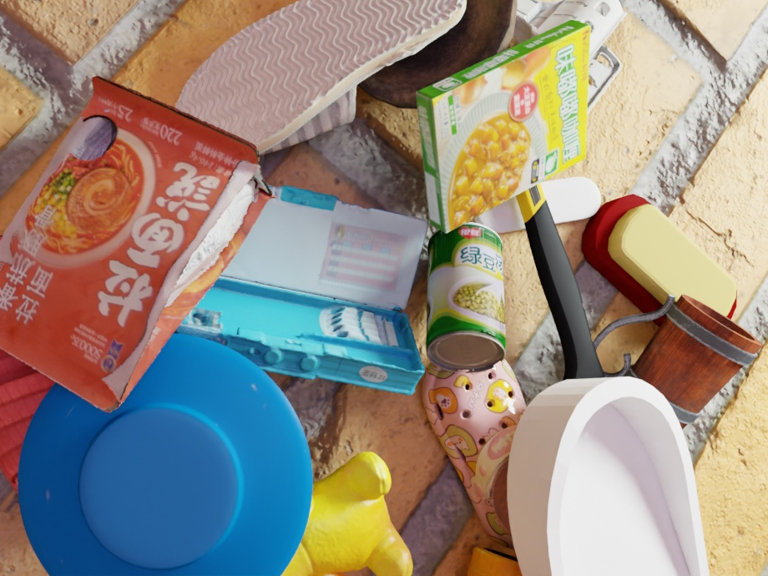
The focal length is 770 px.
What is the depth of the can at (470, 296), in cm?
67.5
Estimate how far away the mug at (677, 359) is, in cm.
71.9
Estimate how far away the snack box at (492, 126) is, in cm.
66.1
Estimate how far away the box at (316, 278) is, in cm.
66.2
